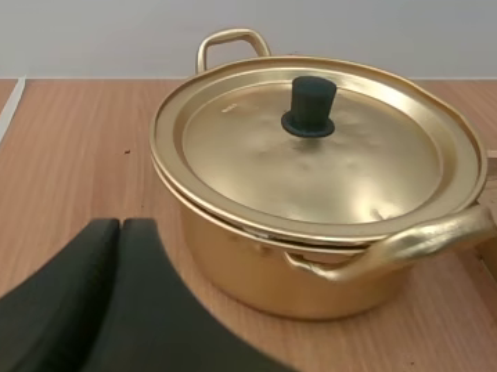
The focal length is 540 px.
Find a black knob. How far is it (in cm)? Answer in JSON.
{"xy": [312, 105], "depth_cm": 26.9}
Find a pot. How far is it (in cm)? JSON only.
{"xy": [281, 277], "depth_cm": 24.5}
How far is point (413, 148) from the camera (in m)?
0.272
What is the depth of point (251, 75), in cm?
34.2
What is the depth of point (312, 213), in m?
0.236
